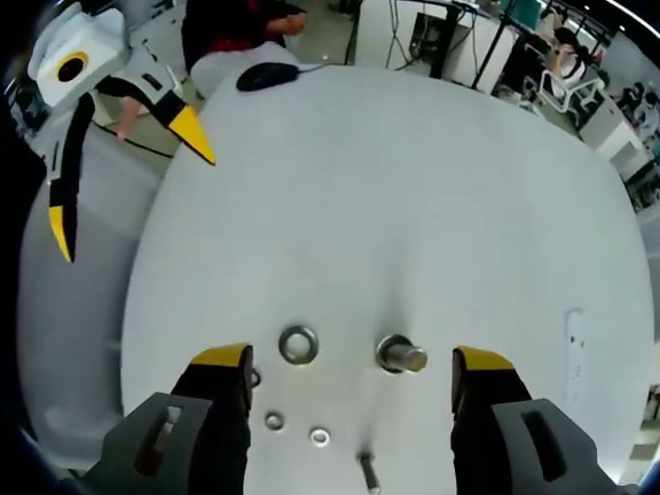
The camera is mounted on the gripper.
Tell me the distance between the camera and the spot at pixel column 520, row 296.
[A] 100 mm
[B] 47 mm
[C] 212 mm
C
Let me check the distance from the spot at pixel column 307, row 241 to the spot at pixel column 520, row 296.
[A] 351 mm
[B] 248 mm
B
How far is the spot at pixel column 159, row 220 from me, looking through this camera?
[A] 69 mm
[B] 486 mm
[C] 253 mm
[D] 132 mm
C
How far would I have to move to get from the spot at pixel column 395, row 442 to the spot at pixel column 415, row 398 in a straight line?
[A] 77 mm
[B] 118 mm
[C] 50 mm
C
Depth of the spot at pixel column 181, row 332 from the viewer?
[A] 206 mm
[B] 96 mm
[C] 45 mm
A
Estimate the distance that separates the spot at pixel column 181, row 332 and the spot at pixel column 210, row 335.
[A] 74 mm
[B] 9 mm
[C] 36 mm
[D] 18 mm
C
